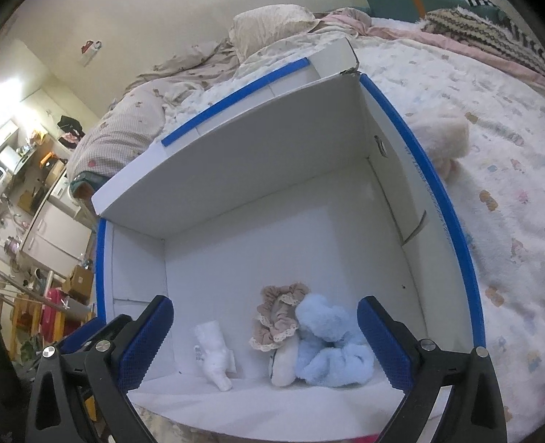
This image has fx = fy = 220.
Q1. How far back from the lens is the spot at [331, 238]?
A1. 9.1 inches.

Q2. Give me the direct distance from the spot at [331, 238] to the spot at [192, 385].
A2. 9.2 inches.

Q3. Work out whether the spot at [254, 137] or the spot at [199, 370] is the more distant one.
A3. The spot at [199, 370].

Q4. Nearer to camera: the spot at [415, 151], or the spot at [339, 239]?
A4. The spot at [415, 151].

Q5. Give an estimate of the distance between the spot at [199, 370] and the spot at [254, 137].
A5. 11.2 inches.

